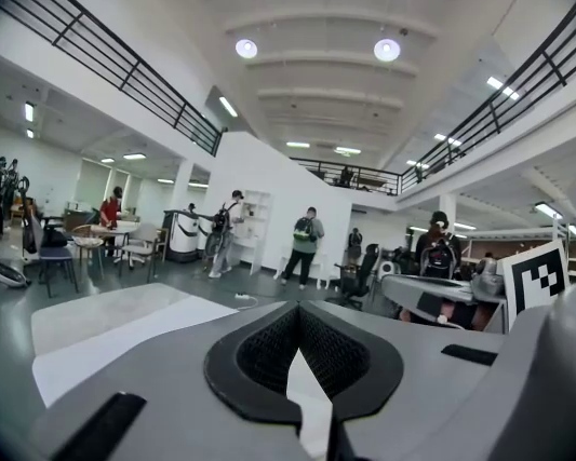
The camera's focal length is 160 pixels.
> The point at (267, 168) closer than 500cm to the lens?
yes
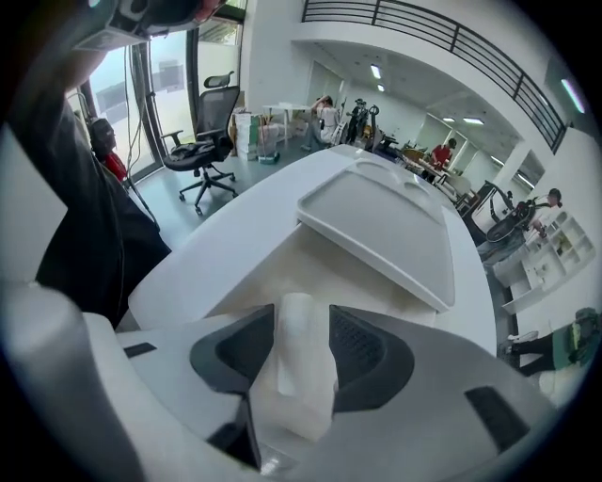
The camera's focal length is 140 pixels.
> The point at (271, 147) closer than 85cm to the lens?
no
